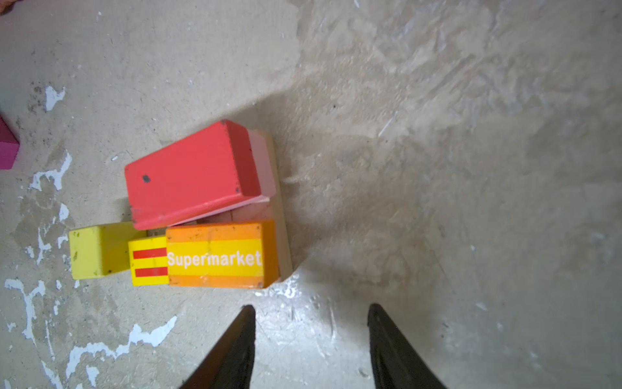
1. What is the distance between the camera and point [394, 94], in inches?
I'd estimate 4.2 in.
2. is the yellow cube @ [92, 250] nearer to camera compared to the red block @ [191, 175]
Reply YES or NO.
NO
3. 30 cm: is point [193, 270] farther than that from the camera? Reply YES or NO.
NO
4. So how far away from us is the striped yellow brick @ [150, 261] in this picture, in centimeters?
The camera is 13.7 cm from the striped yellow brick @ [150, 261].
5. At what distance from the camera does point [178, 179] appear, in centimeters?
9.1 cm.
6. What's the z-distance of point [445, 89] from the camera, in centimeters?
The depth is 10.0 cm.
